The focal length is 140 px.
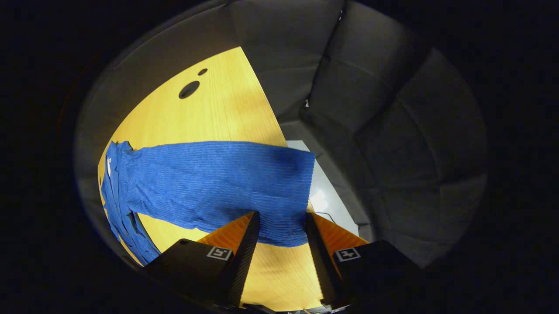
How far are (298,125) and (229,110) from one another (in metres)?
0.67

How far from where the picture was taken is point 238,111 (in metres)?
0.18

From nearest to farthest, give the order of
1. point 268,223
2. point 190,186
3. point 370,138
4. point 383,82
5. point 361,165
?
point 268,223 → point 190,186 → point 383,82 → point 370,138 → point 361,165

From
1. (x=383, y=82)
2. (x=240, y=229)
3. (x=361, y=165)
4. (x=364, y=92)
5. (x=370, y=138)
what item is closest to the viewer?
(x=240, y=229)

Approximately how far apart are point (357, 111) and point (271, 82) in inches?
14.10

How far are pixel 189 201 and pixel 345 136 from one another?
2.089 feet

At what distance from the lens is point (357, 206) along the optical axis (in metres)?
0.65

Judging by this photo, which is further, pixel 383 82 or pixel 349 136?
pixel 349 136

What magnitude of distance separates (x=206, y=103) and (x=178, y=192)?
0.16 m

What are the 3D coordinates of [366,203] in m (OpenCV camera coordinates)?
(0.446, 0.253, 0.594)

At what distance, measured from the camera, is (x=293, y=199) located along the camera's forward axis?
0.459ft

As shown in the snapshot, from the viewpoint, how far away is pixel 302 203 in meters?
0.14

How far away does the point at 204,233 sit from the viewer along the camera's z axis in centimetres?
14.5

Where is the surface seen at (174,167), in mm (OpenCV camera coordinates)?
(-159, 12, 166)

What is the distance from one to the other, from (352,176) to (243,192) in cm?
63.5

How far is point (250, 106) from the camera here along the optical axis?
0.18m

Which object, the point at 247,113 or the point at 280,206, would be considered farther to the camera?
the point at 247,113

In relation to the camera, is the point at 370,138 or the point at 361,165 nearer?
the point at 370,138

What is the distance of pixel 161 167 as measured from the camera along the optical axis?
16.9 cm

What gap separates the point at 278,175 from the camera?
148mm

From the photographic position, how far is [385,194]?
1.502ft

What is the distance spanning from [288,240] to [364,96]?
0.49 metres

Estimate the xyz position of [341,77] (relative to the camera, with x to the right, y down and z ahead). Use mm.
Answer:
(210, -324, 365)
